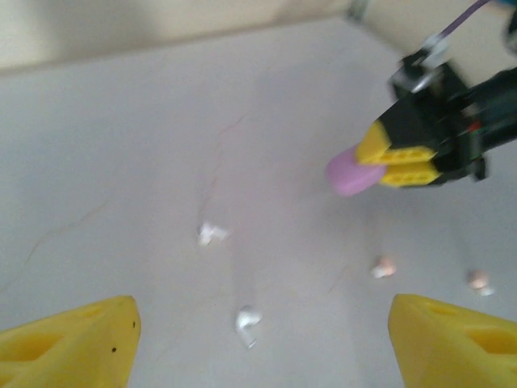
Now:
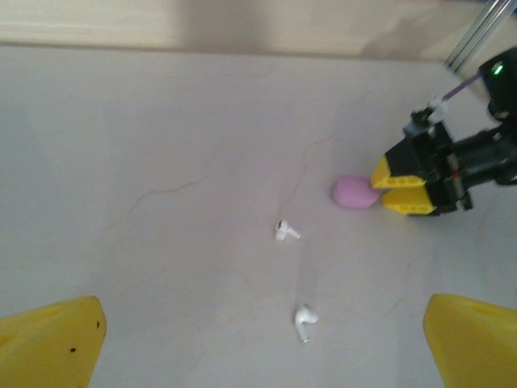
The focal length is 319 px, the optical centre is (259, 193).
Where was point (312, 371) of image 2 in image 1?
[264, 375]
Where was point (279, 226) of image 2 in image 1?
[201, 230]
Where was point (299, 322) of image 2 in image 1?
[241, 328]
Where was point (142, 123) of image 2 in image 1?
[24, 155]
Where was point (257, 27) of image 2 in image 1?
[138, 17]
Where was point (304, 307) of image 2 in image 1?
[243, 310]
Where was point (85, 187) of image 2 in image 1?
out of view
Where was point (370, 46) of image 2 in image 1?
[268, 13]
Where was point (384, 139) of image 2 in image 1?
[299, 106]
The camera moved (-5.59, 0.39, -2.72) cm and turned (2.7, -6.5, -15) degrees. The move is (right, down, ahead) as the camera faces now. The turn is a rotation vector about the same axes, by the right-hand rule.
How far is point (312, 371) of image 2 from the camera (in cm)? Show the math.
Match in image 1: (264, 375)
Lens distortion: small
Corrected for the turn = (264, 375) rotated by (-2.7, 6.5, 15) degrees = (250, 395)
Shift in x = 250 − 312 = -62 px
Pixels from centre = 250 − 259 = -9 px
Depth = (focal length × move right − pixels from centre × move ahead) ÷ shift = (319 × (-5.59) − (-9) × (-2.72)) ÷ (-62) = (-1783.21 − 24.48) ÷ (-62) = -1807.69 ÷ (-62) = 29.2 cm
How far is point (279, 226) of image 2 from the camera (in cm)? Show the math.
Match in image 1: (201, 230)
Lens distortion: small
Corrected for the turn = (201, 230) rotated by (-2.7, 6.5, 15) degrees = (228, 233)
Shift in x = 228 − 279 = -51 px
Pixels from centre = 228 − 259 = -31 px
Depth = (focal length × move right − pixels from centre × move ahead) ÷ shift = (319 × (-5.59) − (-31) × (-2.72)) ÷ (-51) = (-1783.21 − 84.32) ÷ (-51) = -1867.53 ÷ (-51) = 36.6 cm
